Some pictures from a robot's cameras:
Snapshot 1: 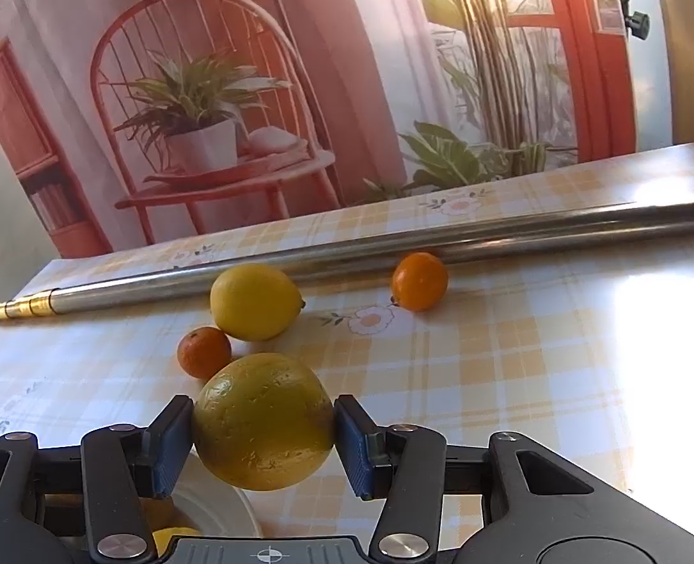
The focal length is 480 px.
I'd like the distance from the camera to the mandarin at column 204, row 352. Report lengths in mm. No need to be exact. 308
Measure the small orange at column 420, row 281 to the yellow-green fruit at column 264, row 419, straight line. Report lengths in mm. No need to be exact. 207
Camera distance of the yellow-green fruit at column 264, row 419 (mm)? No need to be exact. 117
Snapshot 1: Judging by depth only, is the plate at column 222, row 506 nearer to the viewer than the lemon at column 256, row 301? yes
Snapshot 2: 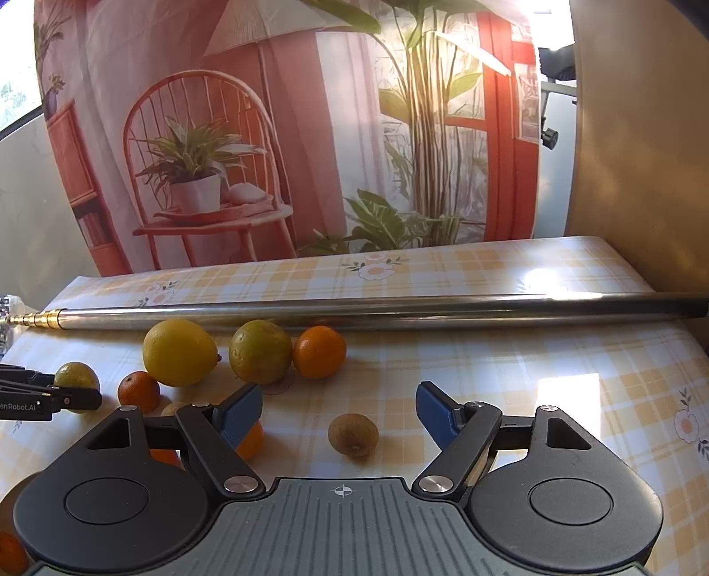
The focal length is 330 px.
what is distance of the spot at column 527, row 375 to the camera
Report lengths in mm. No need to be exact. 211
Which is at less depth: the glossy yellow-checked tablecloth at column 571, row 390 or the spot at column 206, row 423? spot at column 206, row 423
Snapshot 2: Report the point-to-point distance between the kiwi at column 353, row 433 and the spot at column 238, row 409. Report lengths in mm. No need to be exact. 92
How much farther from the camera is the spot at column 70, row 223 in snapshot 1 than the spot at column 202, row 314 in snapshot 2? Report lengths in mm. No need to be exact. 686
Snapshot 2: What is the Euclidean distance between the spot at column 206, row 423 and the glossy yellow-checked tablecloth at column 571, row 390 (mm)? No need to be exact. 232
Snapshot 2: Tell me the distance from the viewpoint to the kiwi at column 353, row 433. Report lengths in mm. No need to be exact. 179
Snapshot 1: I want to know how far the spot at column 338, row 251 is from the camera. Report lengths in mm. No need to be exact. 368
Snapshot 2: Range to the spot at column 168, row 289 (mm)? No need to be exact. 397
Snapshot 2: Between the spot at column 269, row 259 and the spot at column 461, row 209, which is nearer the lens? spot at column 461, row 209
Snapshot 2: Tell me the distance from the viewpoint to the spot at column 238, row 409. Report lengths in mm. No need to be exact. 106
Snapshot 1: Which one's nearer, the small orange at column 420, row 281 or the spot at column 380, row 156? small orange at column 420, row 281
